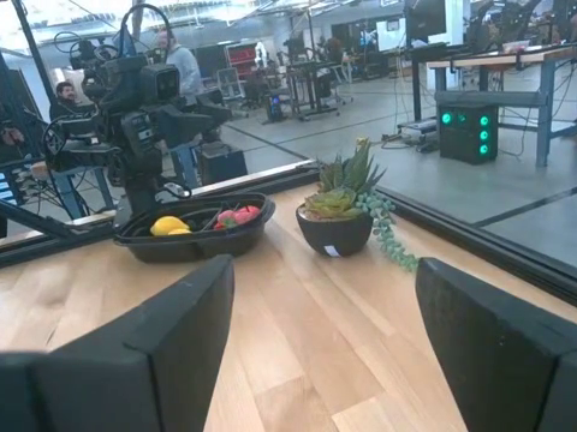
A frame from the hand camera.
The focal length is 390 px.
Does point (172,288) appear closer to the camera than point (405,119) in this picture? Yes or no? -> yes
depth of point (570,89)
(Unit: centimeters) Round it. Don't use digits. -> three hundred sixty-two centimetres
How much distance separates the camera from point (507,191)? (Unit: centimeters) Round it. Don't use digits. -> two hundred seventy-six centimetres
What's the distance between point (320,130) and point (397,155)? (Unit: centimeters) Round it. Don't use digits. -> one hundred four centimetres
